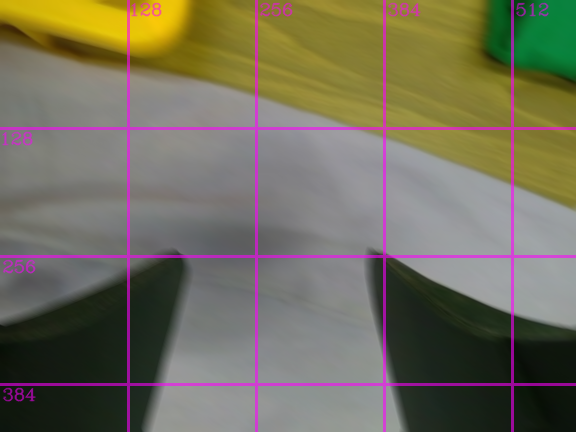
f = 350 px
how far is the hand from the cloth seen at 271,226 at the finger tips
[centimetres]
5

